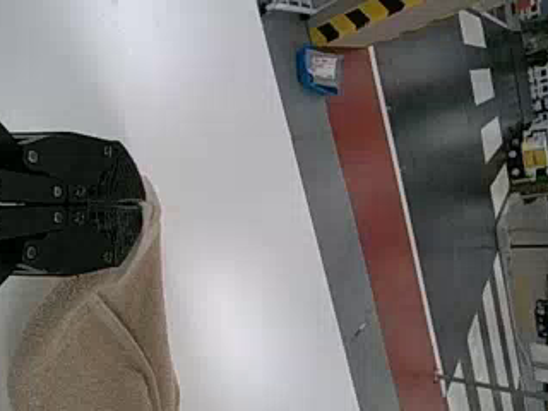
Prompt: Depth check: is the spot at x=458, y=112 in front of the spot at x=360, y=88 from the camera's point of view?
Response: no

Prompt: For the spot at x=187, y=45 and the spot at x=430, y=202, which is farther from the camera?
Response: spot at x=430, y=202

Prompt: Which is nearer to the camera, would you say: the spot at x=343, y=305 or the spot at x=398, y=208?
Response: spot at x=343, y=305

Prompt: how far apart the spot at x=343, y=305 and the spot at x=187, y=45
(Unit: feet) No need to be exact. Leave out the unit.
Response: 6

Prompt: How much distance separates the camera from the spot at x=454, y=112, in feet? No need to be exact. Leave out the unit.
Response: 15

